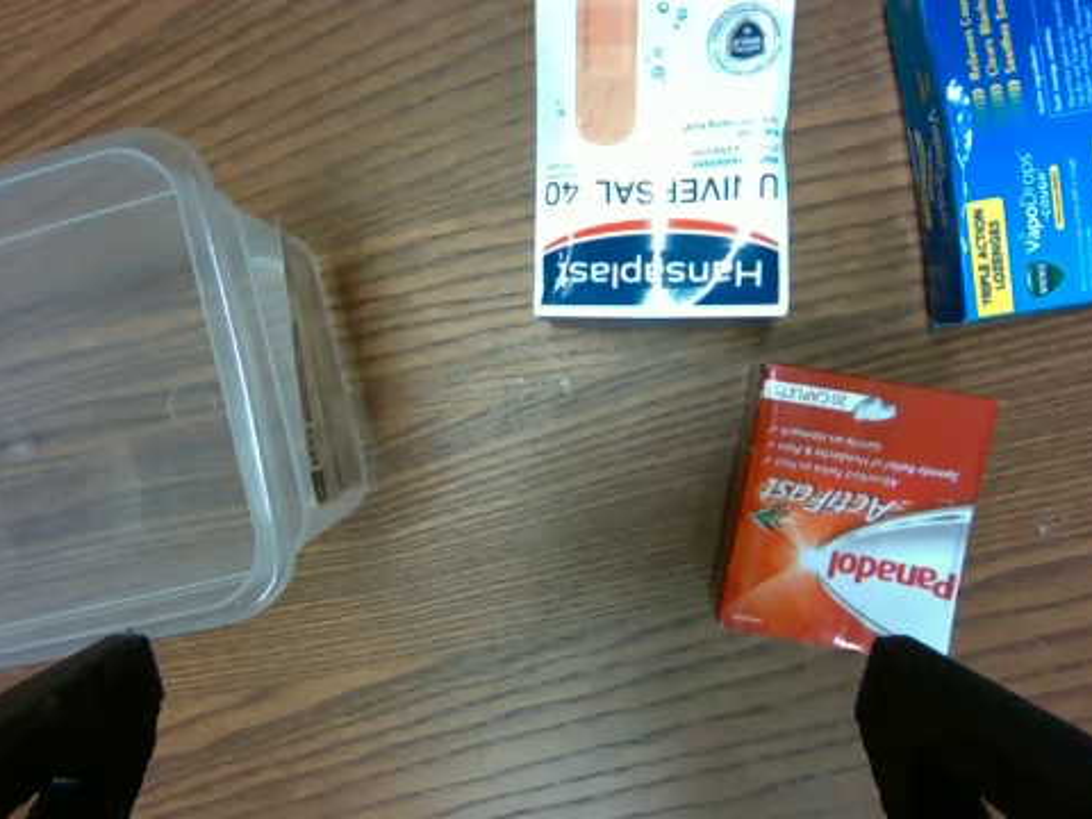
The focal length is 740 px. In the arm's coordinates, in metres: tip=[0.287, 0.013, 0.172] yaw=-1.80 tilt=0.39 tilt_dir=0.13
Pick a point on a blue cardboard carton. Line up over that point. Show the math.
Blue cardboard carton: pixel (1063, 92)
Going straight down, the gripper lands at: (573, 469)
Gap right in the image ≈ 0.145 m
Gap up in the image ≈ 0.120 m
Image right, in the arm's axes = (cos(yaw), sin(yaw)) = (cos(-1.80), sin(-1.80)) = (-0.227, -0.974)
Image up, in the arm's axes = (-sin(yaw), cos(yaw)) = (0.974, -0.227)
Move = gap right × image right + gap up × image up = 0.145 × (-0.227, -0.974) + 0.120 × (0.974, -0.227) = (0.084, -0.168) m
Target = tip + move = (0.287, 0.013) + (0.084, -0.168) = (0.371, -0.155) m
Length of the move = √(0.084² + (-0.168)²) = 0.188 m
Lined up already (within 0.02 m)? 0.188 ≥ 0.02, so no
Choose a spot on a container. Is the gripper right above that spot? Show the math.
Container: pixel (73, 419)
Going straight down, the gripper lands at: (573, 469)
Gap right in the image ≈ -0.211 m
Gap up in the image ≈ 0.015 m
Image right, in the arm's axes = (cos(yaw), sin(yaw)) = (cos(-1.80), sin(-1.80)) = (-0.227, -0.974)
Image up, in the arm's axes = (-sin(yaw), cos(yaw)) = (0.974, -0.227)
Move = gap right × image right + gap up × image up = -0.211 × (-0.227, -0.974) + 0.015 × (0.974, -0.227) = (0.063, 0.202) m
Target = tip + move = (0.287, 0.013) + (0.063, 0.202) = (0.350, 0.215) m
Length of the move = √(0.063² + 0.202²) = 0.212 m
Lined up (within 0.02 m)? 0.212 ≥ 0.02, so no
